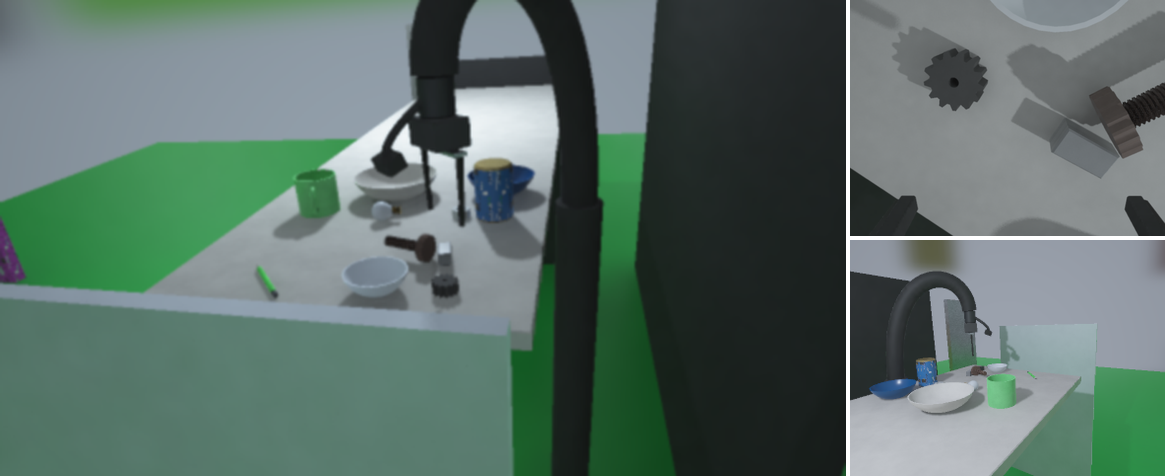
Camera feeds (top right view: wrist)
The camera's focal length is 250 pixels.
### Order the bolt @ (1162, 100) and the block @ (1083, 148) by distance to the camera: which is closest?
the bolt

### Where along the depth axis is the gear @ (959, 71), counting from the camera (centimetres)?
17.0 cm

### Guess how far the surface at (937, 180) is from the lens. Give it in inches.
9.0 in

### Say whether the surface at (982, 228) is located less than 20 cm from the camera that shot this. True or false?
false

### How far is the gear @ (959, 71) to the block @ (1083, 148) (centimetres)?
10.1 cm

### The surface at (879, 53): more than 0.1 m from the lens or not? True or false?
true

